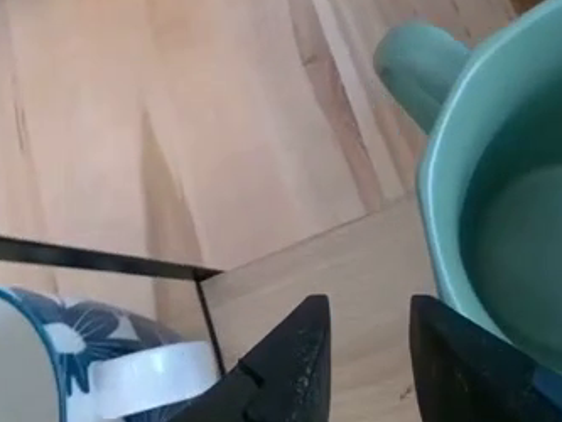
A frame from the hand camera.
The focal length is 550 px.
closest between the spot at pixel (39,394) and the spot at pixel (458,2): spot at pixel (39,394)
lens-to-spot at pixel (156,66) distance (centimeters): 31
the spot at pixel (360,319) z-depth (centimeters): 20
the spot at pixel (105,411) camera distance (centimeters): 17
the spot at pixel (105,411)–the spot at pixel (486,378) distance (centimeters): 13
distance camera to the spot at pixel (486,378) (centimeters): 7
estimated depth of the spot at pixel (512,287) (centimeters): 18
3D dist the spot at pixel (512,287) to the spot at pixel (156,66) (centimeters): 22
